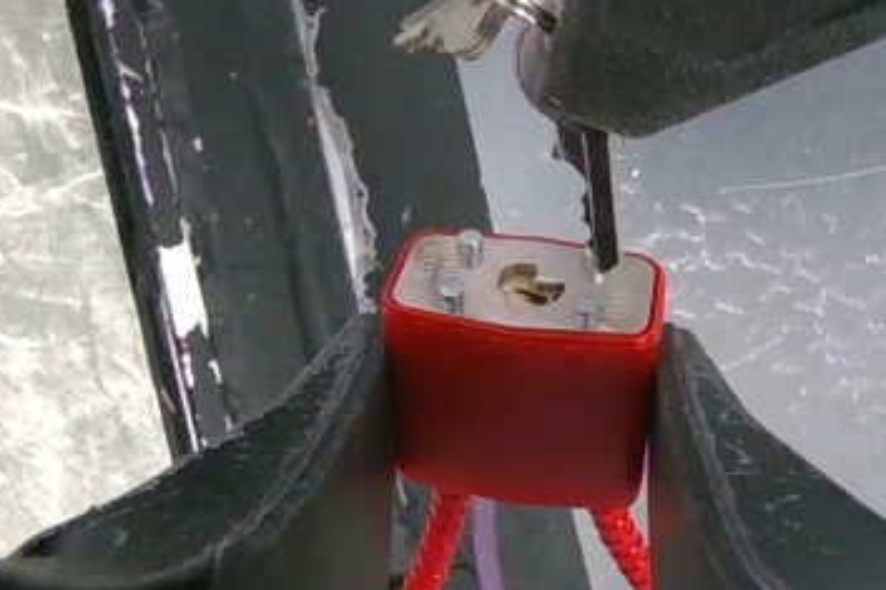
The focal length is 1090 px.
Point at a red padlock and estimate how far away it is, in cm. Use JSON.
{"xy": [520, 332], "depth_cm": 12.3}
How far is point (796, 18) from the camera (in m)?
0.10
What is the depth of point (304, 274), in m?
0.37
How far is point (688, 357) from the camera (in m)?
0.13
